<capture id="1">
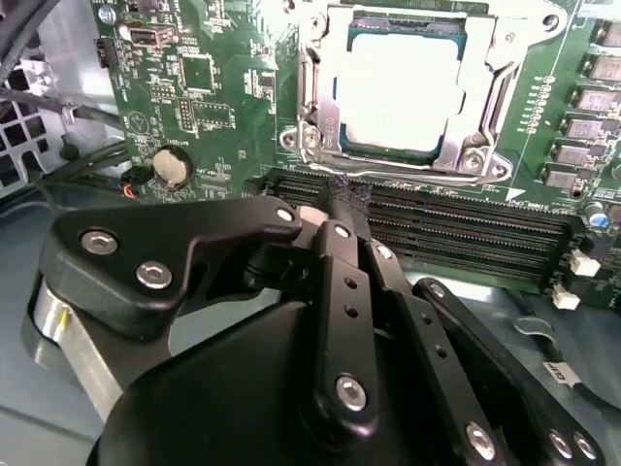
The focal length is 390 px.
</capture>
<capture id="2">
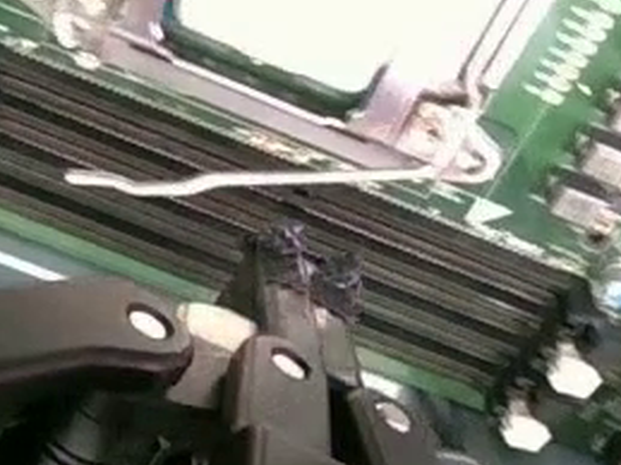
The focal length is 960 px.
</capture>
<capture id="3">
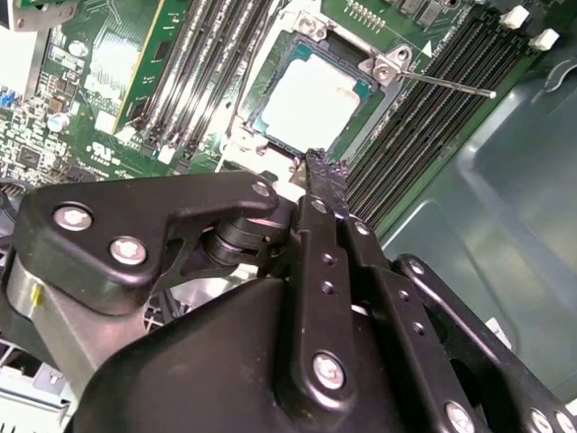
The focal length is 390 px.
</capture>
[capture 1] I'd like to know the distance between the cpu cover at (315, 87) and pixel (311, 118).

~1.4 cm.

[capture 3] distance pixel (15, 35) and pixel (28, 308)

~18.1 cm.

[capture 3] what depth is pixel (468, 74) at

~20.6 cm.

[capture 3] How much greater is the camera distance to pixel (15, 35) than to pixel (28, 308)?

~11.6 cm.

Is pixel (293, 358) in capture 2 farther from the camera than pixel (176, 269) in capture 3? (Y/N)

Y.

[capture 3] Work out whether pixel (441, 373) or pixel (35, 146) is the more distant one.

Pixel (35, 146).

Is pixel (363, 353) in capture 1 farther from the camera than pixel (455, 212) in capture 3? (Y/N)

N.

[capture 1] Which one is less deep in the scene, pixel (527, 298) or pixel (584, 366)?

Pixel (584, 366).

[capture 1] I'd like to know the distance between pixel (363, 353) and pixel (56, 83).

~24.1 cm.

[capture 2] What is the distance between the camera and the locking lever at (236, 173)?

~20.7 cm.

